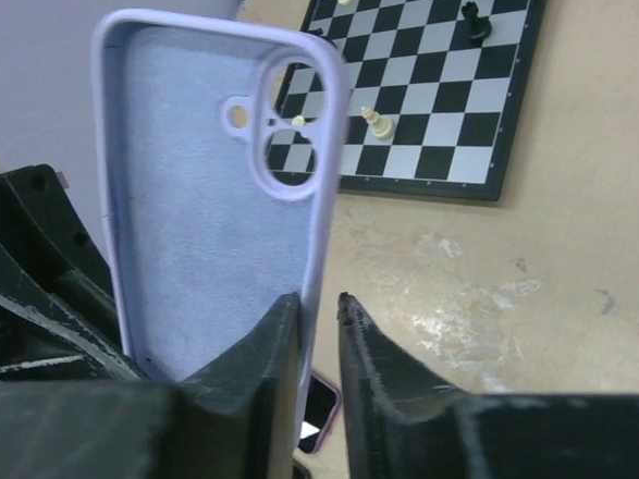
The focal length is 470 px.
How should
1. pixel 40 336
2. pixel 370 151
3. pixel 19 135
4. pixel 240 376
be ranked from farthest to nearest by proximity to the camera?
pixel 19 135 > pixel 370 151 > pixel 40 336 > pixel 240 376

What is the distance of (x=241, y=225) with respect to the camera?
0.147m

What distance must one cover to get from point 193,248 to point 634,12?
1.485ft

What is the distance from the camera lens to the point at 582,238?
379mm

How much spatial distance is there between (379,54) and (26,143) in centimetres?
49.0

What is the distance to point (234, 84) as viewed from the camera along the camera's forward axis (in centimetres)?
13.1

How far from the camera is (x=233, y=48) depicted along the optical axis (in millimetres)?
128

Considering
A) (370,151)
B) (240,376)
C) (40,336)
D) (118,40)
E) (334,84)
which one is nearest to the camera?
(240,376)

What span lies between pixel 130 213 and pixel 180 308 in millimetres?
38

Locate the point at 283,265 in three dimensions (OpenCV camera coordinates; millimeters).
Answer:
(-11, 8, 145)

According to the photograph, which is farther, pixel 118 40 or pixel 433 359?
pixel 433 359

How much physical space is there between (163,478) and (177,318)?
145 millimetres

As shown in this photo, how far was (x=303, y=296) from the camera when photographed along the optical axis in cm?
13.5

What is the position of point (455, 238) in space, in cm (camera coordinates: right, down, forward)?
(12.7, 0.0, 44.3)

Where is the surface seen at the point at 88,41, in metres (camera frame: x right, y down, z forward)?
(-0.331, -0.283, 0.680)

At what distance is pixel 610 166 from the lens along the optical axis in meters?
0.384

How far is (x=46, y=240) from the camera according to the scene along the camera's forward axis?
0.673 ft

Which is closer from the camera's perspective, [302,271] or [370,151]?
[302,271]

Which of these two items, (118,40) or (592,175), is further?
(592,175)

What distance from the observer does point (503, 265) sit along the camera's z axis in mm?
409

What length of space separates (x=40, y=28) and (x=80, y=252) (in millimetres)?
573

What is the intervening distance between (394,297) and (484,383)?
115 millimetres

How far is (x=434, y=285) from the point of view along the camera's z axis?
440 mm
